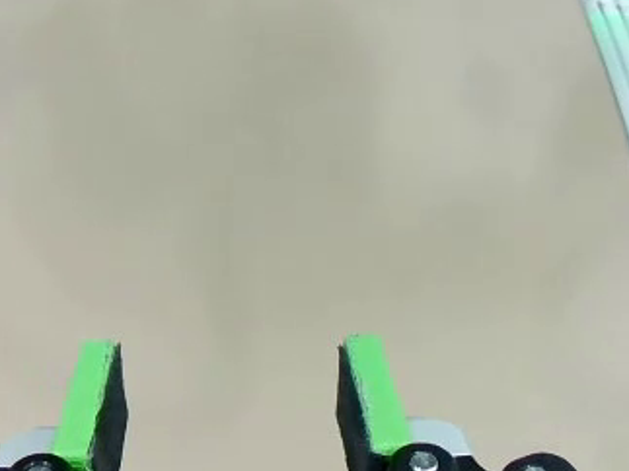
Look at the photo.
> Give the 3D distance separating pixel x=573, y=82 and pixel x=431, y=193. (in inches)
approximately 7.2 in
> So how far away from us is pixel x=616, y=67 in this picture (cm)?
approximately 78.2 cm
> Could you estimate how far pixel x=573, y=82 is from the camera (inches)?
approximately 22.7 in
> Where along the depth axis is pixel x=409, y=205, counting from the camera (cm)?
approximately 50.4 cm
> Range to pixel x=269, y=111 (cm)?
approximately 52.5 cm
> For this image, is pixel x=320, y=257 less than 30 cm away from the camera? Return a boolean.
false
